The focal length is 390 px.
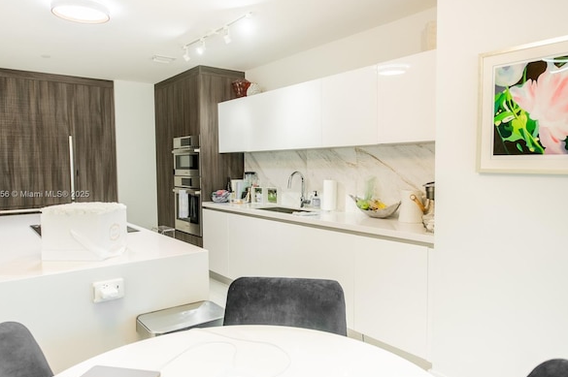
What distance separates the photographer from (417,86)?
262 centimetres

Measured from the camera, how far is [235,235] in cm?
402

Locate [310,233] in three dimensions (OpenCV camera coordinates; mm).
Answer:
(212, 364, 3172)

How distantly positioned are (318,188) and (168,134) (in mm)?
2460

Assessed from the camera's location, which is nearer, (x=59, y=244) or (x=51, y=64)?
(x=59, y=244)

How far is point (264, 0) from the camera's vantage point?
9.02ft

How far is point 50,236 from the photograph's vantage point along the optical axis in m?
1.81

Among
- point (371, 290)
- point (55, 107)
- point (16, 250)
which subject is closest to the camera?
point (16, 250)

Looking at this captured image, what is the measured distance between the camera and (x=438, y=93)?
227cm

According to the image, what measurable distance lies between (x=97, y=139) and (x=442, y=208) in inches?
178

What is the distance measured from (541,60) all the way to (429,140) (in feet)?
2.68

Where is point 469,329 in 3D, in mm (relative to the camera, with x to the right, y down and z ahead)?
(1022, 782, 2162)

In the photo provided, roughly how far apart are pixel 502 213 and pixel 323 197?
5.85ft

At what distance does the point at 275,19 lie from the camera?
3.11 m

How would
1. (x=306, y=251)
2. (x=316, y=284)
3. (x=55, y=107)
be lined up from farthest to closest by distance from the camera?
(x=55, y=107)
(x=306, y=251)
(x=316, y=284)

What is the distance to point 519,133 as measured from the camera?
1.91 meters

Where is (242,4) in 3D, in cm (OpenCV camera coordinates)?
(-30, -132, 282)

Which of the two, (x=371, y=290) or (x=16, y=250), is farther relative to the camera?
(x=371, y=290)

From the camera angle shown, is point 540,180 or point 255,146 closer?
point 540,180

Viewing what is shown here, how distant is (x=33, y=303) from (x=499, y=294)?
2.20 m

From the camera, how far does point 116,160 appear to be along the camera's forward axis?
5287 mm

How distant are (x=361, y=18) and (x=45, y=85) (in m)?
3.93
